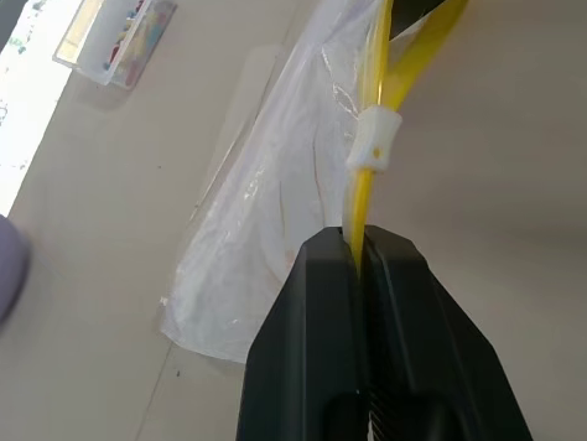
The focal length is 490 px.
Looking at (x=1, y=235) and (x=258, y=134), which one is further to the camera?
(x=1, y=235)

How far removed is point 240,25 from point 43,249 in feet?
0.84

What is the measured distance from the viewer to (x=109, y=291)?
30.1 centimetres

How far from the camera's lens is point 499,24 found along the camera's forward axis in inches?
6.13

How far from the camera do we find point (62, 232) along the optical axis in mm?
396

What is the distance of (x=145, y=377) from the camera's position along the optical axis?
0.791ft

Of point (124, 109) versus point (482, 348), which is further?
point (124, 109)

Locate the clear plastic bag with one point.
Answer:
(266,187)

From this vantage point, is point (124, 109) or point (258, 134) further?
point (124, 109)

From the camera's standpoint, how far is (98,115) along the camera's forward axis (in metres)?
0.43

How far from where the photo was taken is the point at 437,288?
7.2 cm

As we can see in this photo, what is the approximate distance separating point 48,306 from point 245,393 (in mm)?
348

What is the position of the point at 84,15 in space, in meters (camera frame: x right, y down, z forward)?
(-0.187, -0.184, 0.432)

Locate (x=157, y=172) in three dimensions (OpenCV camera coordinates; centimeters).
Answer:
(-8.6, -3.0, 31.0)

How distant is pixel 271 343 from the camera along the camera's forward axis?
0.07 metres

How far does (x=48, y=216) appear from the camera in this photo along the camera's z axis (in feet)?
1.42

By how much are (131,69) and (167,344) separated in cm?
25.0

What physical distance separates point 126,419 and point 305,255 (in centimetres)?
20.3
